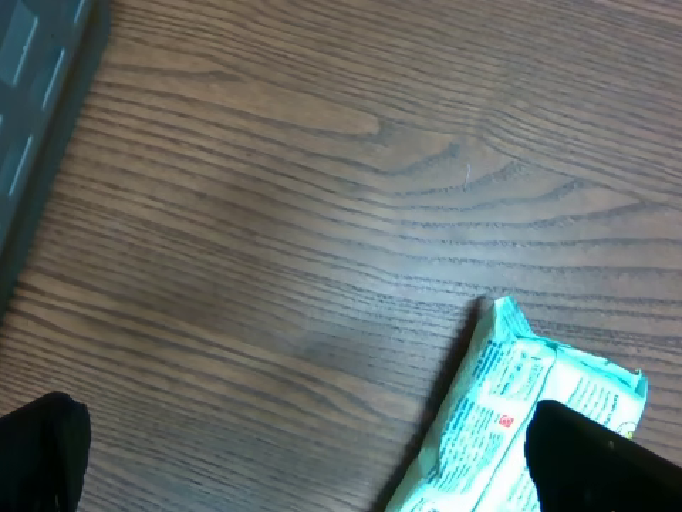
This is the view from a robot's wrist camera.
Can you tell how far point (486, 77) is from the camera? Reply in plain English.
Roughly 23.3 cm.

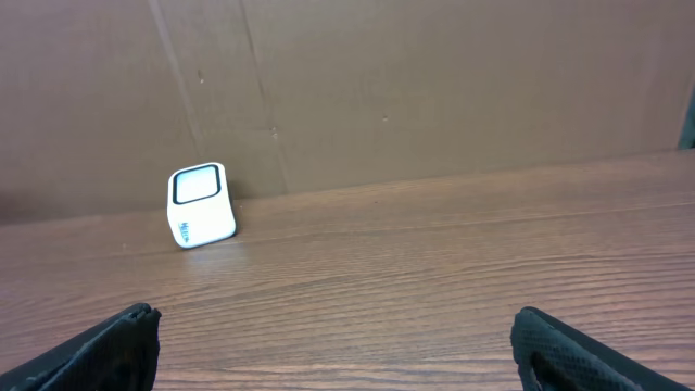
Can you tell how far point (345, 367) is from the camera? Reply in plain English.
Roughly 30.0 cm.

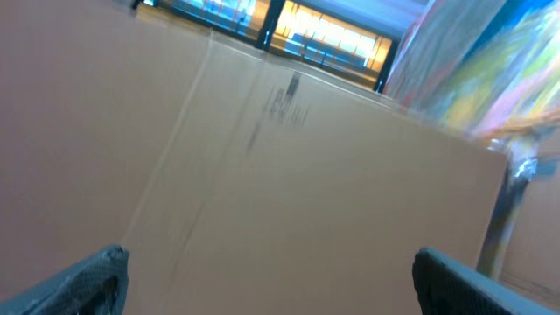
Can you tell how far point (381, 119) is from the camera? Reply in plain English.
Roughly 71.4 cm.

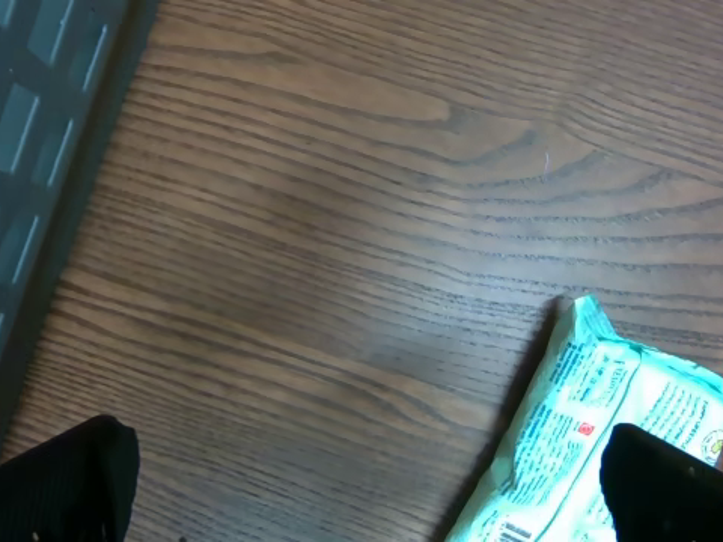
Can you tell how far point (631, 164) is from the camera? Reply in plain English.
Roughly 21.5 cm.

